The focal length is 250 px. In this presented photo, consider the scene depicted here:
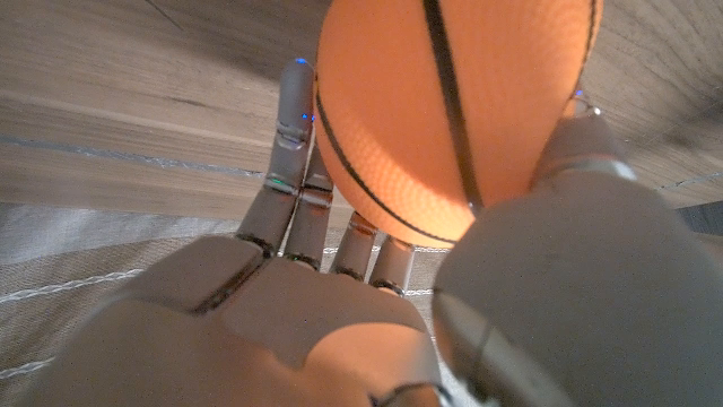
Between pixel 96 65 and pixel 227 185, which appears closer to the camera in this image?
pixel 96 65

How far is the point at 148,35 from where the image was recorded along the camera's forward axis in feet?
0.473

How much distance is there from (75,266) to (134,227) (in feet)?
0.309

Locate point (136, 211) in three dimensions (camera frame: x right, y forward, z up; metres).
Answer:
(-0.413, 0.455, 0.001)

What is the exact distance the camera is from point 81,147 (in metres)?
0.251

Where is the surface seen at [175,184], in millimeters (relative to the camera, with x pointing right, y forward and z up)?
(-259, 345, 35)

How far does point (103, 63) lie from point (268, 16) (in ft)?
0.386

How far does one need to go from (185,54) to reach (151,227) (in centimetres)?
44.6

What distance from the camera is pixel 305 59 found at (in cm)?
16.1

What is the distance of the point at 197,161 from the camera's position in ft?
0.925

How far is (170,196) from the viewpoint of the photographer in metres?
0.382

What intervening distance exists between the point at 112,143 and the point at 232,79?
0.554ft

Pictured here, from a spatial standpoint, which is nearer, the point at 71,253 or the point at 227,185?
the point at 227,185

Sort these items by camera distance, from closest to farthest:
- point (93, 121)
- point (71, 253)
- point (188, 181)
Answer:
1. point (93, 121)
2. point (188, 181)
3. point (71, 253)

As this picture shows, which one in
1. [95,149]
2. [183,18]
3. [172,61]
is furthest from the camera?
[95,149]

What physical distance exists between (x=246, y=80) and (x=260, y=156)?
0.109 meters

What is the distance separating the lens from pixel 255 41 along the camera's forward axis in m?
0.149

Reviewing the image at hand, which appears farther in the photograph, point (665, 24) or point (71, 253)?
point (71, 253)

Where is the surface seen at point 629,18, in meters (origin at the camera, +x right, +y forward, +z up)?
(0.151, 0.145, 0.102)

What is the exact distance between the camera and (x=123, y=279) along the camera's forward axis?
441 mm

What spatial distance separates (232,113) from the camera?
0.683 ft

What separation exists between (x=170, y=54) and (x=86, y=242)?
47.9 cm

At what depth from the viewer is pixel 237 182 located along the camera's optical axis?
1.126 feet
